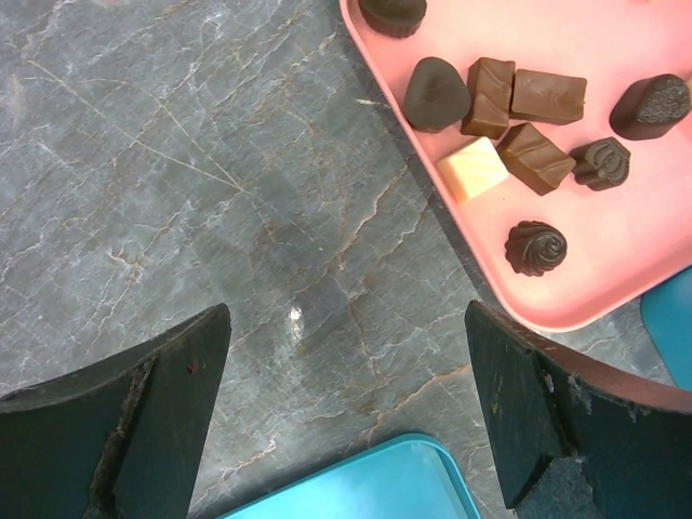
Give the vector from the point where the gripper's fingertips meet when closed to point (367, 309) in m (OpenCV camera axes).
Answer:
(0.009, 0.007, 0.074)

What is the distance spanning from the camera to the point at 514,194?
0.723 feet

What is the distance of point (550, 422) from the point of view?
3.41 inches

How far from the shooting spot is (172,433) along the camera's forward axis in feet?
0.333

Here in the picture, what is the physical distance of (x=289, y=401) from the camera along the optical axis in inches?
8.81

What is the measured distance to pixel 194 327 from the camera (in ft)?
0.390

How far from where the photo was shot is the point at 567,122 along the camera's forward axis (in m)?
0.213

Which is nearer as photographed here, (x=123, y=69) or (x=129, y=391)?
(x=129, y=391)

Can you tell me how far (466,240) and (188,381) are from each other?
14.6 cm

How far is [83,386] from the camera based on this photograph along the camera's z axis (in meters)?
0.079

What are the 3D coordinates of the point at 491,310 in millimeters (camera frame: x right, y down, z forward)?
(44, 16, 134)

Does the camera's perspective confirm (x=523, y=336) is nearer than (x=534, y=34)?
Yes

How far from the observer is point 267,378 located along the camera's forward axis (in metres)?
0.223

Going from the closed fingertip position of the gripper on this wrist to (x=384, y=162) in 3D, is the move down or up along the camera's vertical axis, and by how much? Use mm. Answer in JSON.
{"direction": "up", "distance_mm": 70}

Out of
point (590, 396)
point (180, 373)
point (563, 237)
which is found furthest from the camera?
point (563, 237)

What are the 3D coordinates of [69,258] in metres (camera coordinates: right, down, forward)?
(-0.147, -0.001, 0.219)

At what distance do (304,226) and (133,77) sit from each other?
11.7cm

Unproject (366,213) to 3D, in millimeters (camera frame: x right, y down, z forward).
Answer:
(7, -25, 222)

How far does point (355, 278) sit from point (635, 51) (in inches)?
7.45

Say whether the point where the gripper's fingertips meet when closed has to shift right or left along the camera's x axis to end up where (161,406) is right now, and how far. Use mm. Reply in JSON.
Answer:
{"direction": "left", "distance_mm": 42}

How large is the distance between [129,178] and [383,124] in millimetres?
135

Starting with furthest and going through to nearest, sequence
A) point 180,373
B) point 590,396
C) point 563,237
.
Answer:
1. point 563,237
2. point 180,373
3. point 590,396

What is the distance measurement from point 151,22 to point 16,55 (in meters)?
0.071

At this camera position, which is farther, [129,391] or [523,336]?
[523,336]

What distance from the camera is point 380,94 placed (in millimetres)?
220

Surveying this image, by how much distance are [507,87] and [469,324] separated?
0.415 ft

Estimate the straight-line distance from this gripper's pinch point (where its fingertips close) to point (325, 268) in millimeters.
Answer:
75
